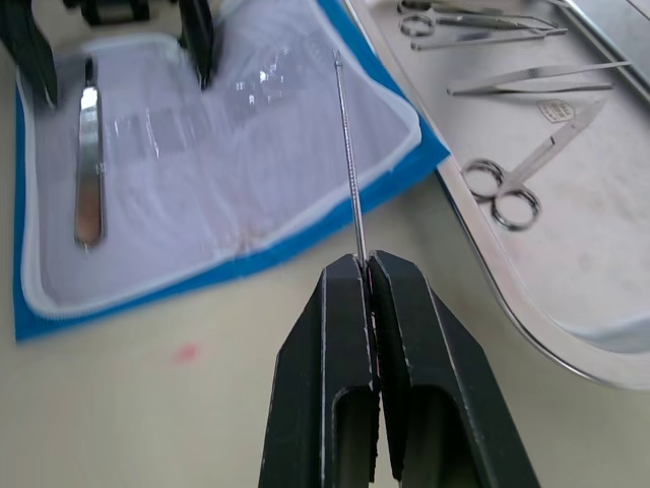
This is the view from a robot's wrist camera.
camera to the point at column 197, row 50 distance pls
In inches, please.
8.4 inches
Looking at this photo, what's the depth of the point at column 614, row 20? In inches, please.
11.4 inches
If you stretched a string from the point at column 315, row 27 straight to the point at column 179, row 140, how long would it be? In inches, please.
3.6 inches
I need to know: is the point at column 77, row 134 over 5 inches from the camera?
Yes
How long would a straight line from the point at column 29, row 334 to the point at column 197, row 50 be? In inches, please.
6.3 inches
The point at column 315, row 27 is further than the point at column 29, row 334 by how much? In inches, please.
2.5 inches
